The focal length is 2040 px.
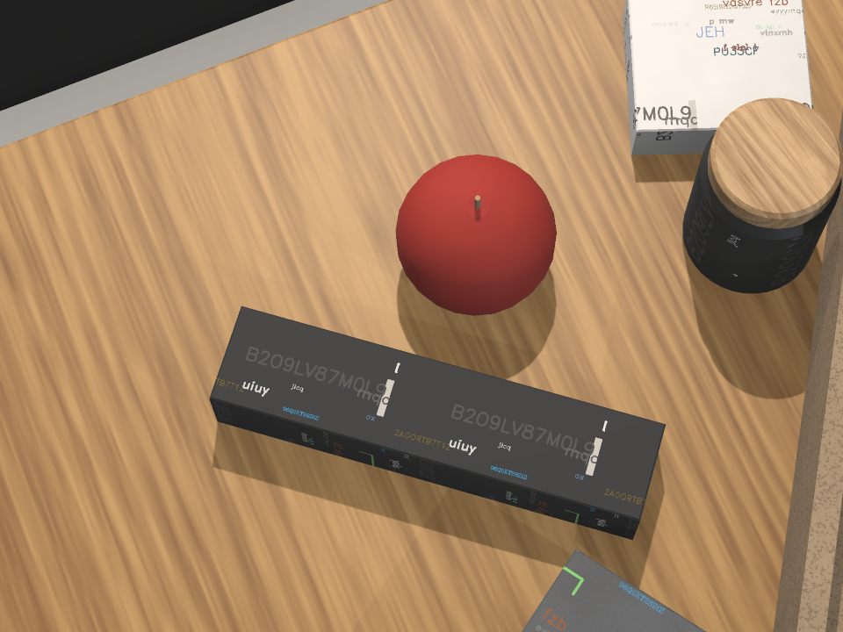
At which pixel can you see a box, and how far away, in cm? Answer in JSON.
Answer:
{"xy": [437, 422], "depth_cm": 91.5}

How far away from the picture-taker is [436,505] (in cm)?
94.1

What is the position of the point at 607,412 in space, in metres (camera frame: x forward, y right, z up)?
(0.916, 0.083, -0.043)

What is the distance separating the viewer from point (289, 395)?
0.920 m

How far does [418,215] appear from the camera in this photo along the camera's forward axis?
92.5 centimetres

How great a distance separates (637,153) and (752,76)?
66mm

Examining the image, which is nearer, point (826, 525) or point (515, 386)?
point (826, 525)

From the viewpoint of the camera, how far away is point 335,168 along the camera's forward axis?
39.29 inches

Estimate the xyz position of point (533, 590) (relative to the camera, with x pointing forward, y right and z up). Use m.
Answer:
(0.927, 0.051, -0.125)

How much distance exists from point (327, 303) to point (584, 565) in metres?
0.185

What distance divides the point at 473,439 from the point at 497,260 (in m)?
0.081

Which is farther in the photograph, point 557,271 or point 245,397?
point 557,271

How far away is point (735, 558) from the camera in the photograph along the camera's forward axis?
3.056 feet

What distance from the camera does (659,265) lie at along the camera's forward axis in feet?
3.214

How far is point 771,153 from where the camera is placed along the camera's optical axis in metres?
0.895

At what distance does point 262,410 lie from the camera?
918 millimetres

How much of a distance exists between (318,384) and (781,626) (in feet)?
0.760
